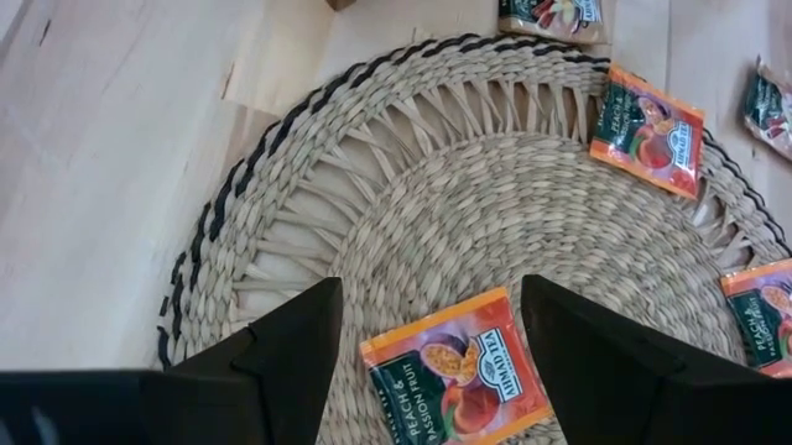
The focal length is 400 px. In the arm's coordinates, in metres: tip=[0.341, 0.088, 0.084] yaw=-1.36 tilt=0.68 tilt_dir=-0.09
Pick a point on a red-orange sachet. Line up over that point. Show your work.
Red-orange sachet: pixel (458, 383)
Going straight down, the gripper lands at: (380, 317)
Offset right in the picture ≈ 0.037 m
Offset up in the picture ≈ -0.029 m
Picture right, in the arm's axes = (cos(yaw), sin(yaw)) = (cos(-1.36), sin(-1.36)) = (0.209, -0.978)
Picture up, in the arm's axes = (-sin(yaw), cos(yaw)) = (0.978, 0.209)
Move = offset right × picture right + offset up × picture up = 0.037 × (0.209, -0.978) + (-0.029) × (0.978, 0.209) = (-0.021, -0.042) m
Goal = tip + move = (0.341, 0.088) + (-0.021, -0.042) = (0.320, 0.046) m
Length of the move = √((-0.021)² + (-0.042)²) = 0.047 m
Lined up already (within 0.02 m)? 0.047 ≥ 0.02, so no
